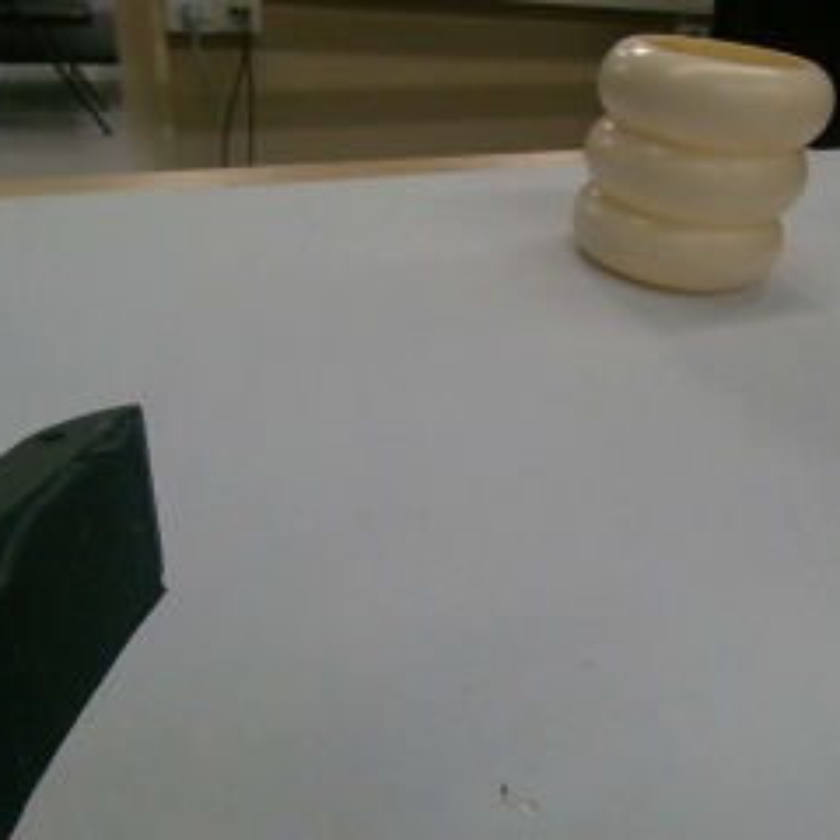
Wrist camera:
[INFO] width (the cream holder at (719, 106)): 99 mm
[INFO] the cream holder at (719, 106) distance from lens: 311 mm
